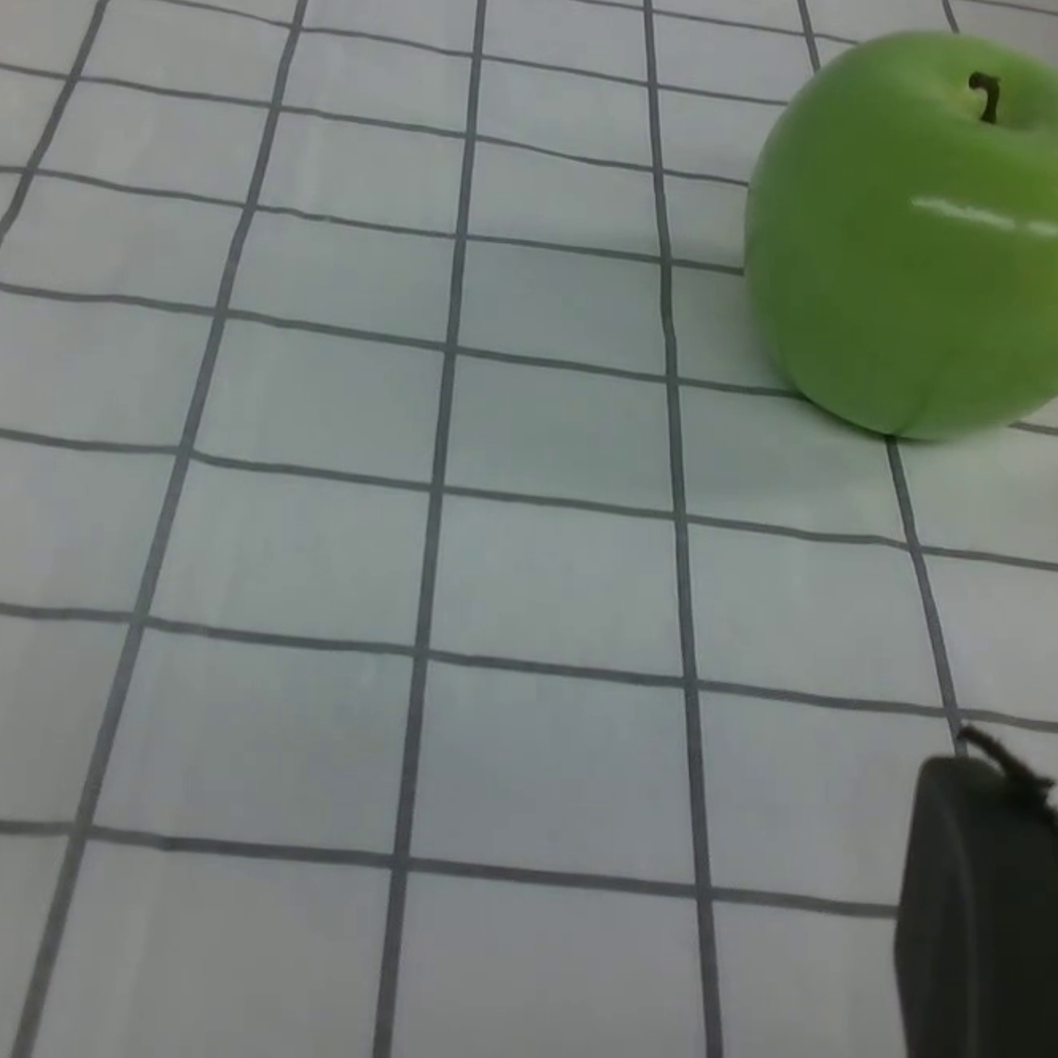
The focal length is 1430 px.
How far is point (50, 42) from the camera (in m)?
0.357
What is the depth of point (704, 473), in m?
0.294
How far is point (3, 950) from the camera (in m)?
0.207
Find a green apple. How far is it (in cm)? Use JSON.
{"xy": [952, 180], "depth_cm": 26.2}
